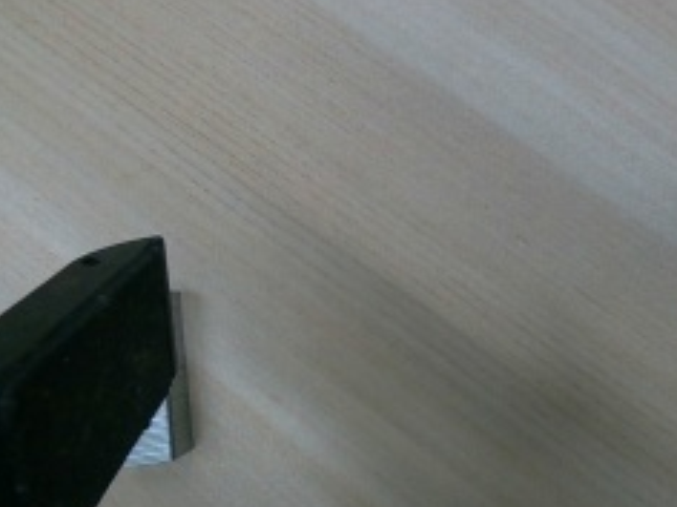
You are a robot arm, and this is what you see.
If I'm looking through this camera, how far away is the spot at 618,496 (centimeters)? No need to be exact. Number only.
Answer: 12
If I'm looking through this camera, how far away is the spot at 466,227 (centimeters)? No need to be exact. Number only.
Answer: 13
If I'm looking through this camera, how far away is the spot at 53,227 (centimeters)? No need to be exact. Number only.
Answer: 15
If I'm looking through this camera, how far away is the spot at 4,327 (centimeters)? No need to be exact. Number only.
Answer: 7
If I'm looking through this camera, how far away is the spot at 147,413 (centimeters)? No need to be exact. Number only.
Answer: 9
